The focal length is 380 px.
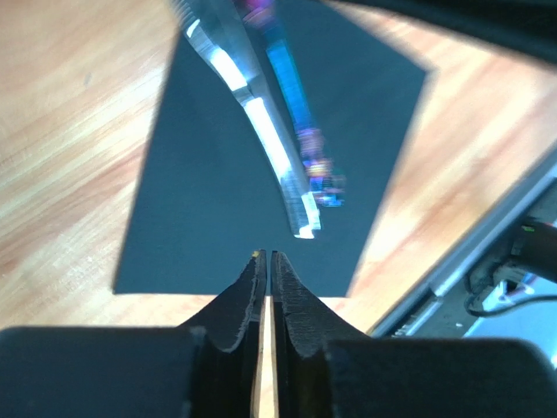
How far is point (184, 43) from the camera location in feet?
0.62

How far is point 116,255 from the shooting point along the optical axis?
206 millimetres

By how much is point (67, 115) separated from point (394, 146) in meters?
0.23

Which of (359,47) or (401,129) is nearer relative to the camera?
(359,47)

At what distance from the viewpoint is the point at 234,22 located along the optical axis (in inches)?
7.90

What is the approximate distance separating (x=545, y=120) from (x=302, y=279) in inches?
13.96

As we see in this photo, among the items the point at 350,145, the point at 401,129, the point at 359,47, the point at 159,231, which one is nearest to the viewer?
the point at 159,231

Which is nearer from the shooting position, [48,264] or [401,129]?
[48,264]

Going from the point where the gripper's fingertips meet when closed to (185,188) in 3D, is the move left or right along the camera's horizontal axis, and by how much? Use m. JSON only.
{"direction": "left", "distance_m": 0.049}

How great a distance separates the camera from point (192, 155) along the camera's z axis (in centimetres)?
21.2

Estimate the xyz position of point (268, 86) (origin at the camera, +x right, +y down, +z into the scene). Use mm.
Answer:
(-6, -72, 224)

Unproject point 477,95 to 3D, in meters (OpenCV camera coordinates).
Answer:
(0.180, -0.103, 0.344)

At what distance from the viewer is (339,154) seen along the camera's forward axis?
0.27 m

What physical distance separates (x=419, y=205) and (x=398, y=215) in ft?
0.09

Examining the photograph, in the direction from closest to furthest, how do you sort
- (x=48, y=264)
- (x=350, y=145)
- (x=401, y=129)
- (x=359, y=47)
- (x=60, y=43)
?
(x=60, y=43) < (x=48, y=264) < (x=359, y=47) < (x=350, y=145) < (x=401, y=129)

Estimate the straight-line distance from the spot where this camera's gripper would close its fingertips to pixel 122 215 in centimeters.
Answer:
9.7

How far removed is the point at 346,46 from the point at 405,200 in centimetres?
14.9

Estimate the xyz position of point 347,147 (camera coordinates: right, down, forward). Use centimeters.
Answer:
(5.0, -4.5, 27.5)

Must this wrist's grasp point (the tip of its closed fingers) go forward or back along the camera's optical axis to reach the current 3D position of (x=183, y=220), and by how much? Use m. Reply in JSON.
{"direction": "forward", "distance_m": 0.073}

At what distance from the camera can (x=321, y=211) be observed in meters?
0.28

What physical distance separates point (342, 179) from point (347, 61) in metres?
0.08

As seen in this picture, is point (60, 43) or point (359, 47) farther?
point (359, 47)

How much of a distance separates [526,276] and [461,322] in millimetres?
117

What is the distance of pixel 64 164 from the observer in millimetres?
177

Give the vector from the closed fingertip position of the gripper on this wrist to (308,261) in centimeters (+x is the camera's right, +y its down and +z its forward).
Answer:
(2.7, 2.0, 14.3)

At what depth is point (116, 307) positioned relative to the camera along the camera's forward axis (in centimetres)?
21.5

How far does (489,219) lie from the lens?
0.43 metres
